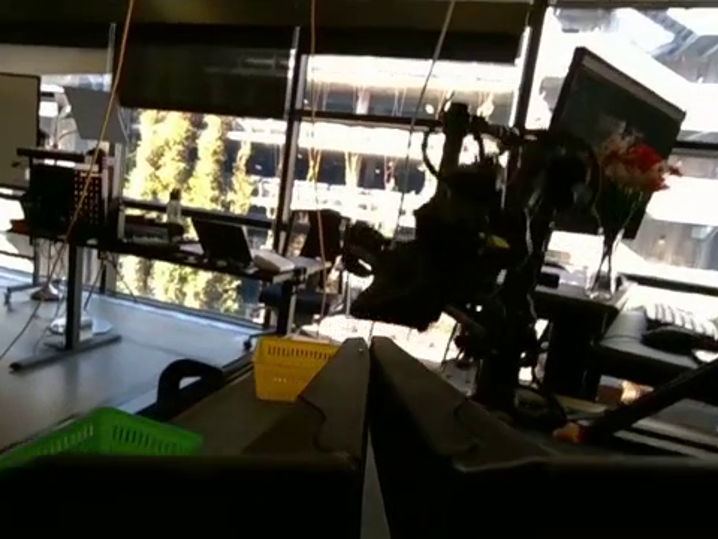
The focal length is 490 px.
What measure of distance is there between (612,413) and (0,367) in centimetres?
294.9

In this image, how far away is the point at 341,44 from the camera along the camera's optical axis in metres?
3.304

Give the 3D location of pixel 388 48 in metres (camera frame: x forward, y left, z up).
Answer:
(3.259, -0.188, 1.473)

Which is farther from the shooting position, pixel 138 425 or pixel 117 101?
pixel 117 101

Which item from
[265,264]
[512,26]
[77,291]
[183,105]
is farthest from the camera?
[183,105]

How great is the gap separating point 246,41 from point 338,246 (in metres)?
1.620

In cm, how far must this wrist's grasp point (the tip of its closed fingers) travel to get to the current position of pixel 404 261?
35.6

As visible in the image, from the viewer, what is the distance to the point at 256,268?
2.186 metres

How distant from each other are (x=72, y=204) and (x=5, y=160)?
1.818m

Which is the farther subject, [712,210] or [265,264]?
[712,210]

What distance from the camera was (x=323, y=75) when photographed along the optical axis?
10.999ft

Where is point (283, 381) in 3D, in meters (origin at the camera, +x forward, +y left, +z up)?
(0.637, 0.101, -0.148)

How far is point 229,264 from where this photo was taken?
7.059 ft

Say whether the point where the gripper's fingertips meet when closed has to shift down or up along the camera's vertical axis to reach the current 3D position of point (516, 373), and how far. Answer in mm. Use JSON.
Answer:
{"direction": "down", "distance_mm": 128}

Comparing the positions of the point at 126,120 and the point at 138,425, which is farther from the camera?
the point at 126,120

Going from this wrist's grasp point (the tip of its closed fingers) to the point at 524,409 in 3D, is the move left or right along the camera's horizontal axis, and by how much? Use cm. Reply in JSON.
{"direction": "right", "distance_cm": 23.3}

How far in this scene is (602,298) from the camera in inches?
41.46

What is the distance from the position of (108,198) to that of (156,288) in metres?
1.728

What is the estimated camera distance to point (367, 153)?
3352 millimetres

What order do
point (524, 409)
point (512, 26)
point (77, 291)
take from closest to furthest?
point (524, 409) < point (77, 291) < point (512, 26)

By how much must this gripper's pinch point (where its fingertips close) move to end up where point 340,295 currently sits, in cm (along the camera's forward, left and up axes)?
(310.7, 13.3, -15.4)

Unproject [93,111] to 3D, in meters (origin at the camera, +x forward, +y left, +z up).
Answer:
(3.295, 1.881, 1.117)

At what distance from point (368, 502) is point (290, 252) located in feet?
9.813

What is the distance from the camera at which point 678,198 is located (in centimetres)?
309.0

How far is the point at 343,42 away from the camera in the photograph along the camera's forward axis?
330.0cm

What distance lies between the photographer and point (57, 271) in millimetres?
3494

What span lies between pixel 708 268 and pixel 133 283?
4.071 meters
